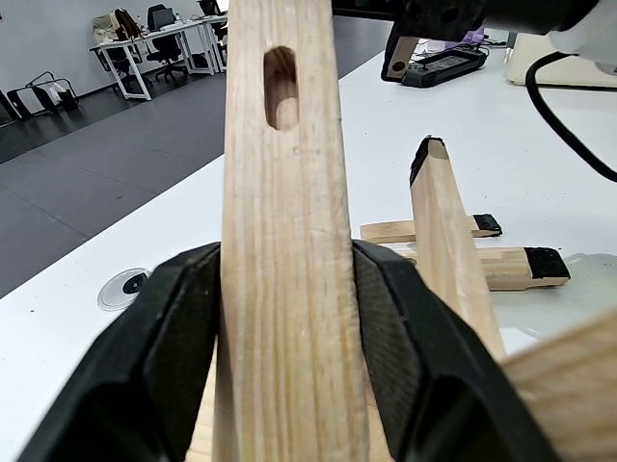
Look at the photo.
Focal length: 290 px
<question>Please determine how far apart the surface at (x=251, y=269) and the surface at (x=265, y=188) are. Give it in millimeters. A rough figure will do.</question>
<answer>26</answer>
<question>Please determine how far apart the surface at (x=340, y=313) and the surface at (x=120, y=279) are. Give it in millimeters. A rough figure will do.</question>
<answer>363</answer>
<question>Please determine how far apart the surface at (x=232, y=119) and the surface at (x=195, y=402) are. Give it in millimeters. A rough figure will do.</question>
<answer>83</answer>
